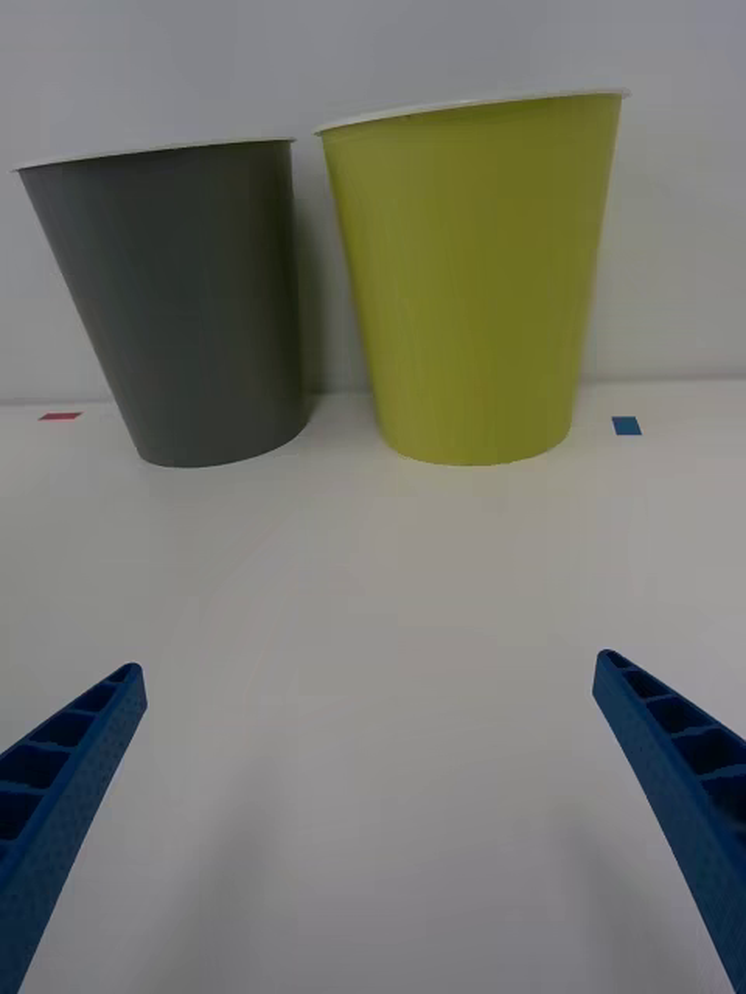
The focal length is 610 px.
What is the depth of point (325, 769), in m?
0.240
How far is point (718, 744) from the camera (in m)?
0.117
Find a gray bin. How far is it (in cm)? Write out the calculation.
Pixel: (187, 291)
Edge pixels: (153, 150), (190, 465)
Span in pixels = √((190 - 153)² + (465 - 150)²) = 317 px
True span ≈ 22.7 cm
Depth = focal length × true span / span in pixels = 610 × 22.7 / 317 = 43.7 cm
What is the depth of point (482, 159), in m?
0.339
